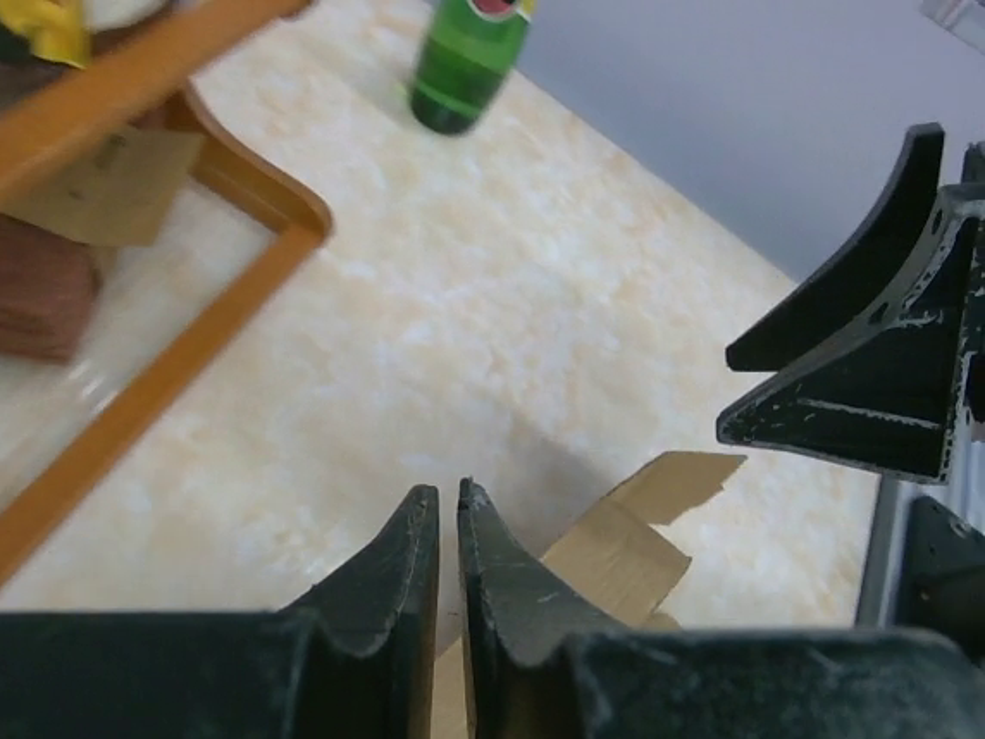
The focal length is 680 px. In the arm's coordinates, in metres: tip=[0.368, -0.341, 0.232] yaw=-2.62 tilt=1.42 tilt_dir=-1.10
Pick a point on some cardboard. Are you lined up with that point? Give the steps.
Cardboard: pixel (111, 198)
Where the gripper would land if it went straight down: (308, 666)
Error right in the image ≈ -0.125 m
Error up in the image ≈ 0.184 m
Image right, in the arm's axes = (cos(yaw), sin(yaw)) = (cos(-2.62), sin(-2.62)) = (-0.867, -0.498)
Image up, in the arm's axes = (-sin(yaw), cos(yaw)) = (0.498, -0.867)
Move = error right × image right + error up × image up = -0.125 × (-0.867, -0.498) + 0.184 × (0.498, -0.867) = (0.200, -0.097) m
Goal = tip + move = (0.368, -0.341) + (0.200, -0.097) = (0.568, -0.438) m
Distance to move = √(0.200² + (-0.097)²) = 0.222 m
Lined up (within 0.02 m)? 0.222 ≥ 0.02, so no
